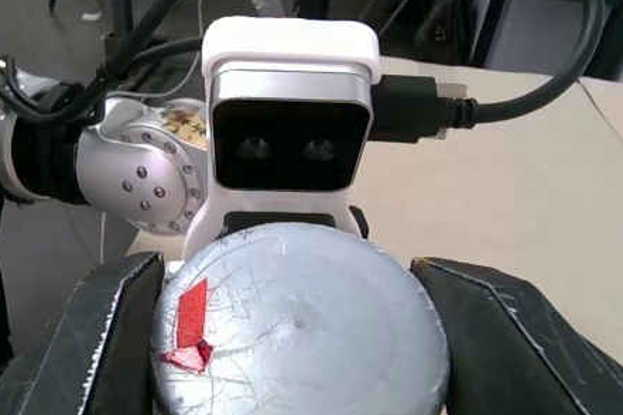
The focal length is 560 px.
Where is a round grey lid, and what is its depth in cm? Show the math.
Position in the image: (305, 397)
Edge pixels: (154, 364), (447, 364)
Size in the image = 447 - 154 = 293 px
Real size: about 4.4 cm
Distance from the camera = focal length * real size / size in the image = 560 * 4.4 / 293 = 8.4 cm
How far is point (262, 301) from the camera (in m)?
0.088
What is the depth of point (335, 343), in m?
0.084
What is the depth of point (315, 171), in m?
0.156
